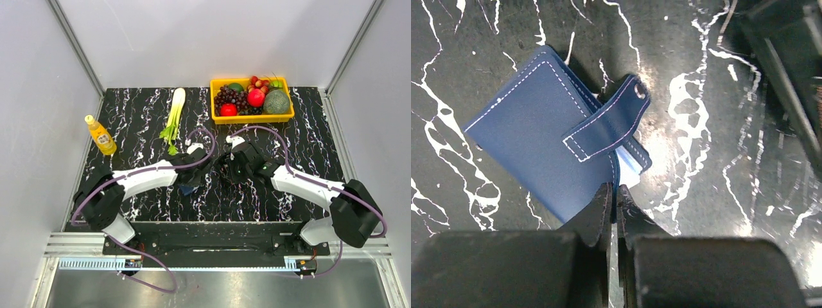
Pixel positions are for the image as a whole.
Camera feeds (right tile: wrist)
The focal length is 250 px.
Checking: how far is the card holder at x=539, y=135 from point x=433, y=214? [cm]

11.8

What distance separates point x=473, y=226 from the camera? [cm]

19.5

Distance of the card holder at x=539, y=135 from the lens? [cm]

15.0

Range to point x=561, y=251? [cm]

3.9

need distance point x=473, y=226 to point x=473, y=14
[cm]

14.9

